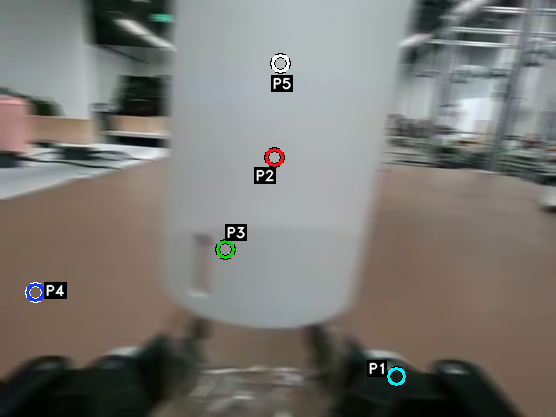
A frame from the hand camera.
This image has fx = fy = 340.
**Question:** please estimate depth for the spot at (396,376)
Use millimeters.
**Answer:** 97 millimeters

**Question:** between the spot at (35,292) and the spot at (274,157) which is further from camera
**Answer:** the spot at (35,292)

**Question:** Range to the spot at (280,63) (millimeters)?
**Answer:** 76 millimeters

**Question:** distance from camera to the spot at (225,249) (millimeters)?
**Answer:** 89 millimeters

